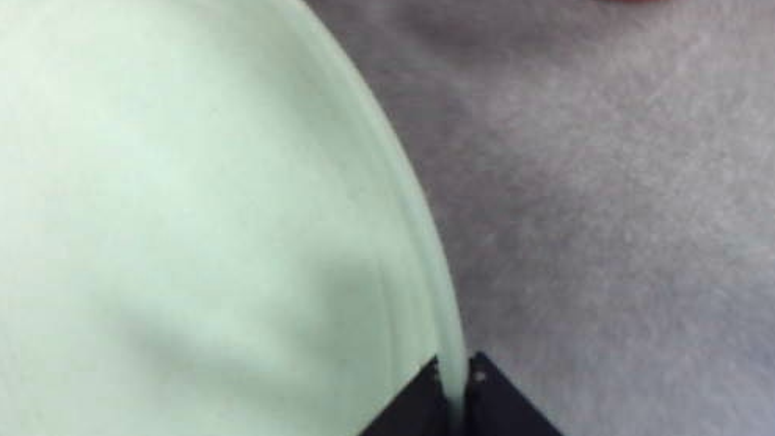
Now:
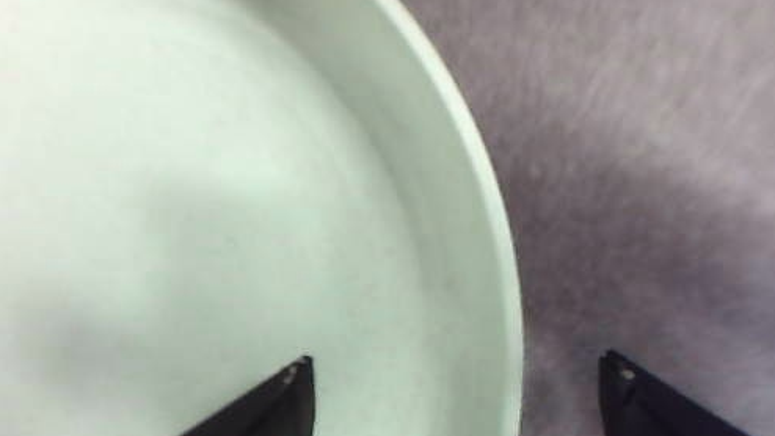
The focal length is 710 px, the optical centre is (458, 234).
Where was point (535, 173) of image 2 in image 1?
[629, 238]
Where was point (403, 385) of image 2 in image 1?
hidden
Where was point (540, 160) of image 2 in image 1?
[633, 229]
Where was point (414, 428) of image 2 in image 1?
hidden
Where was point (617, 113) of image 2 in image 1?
[693, 202]
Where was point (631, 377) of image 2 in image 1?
on the gripper
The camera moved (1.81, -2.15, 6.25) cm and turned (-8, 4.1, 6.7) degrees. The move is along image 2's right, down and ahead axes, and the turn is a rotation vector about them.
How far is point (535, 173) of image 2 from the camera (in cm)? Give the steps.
Match in image 1: (629, 238)
Lens distortion: small
Corrected for the turn = (629, 238) rotated by (8, -4.1, -6.7) degrees = (571, 122)
Shift in y = 122 − 173 = -51 px
Pixels from centre = 122 − 234 = -112 px
Depth = (focal length × move down − pixels from centre × move ahead) / shift = (710 × (-2.15) − (-112) × 6.25) / (-51) = (-1526.5 − (-700)) / (-51) = -826.5 / (-51) = 16.2 cm
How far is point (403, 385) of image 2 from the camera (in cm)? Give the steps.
Match in image 1: hidden, so can't triangulate
Estimated depth ≈ 16.1 cm
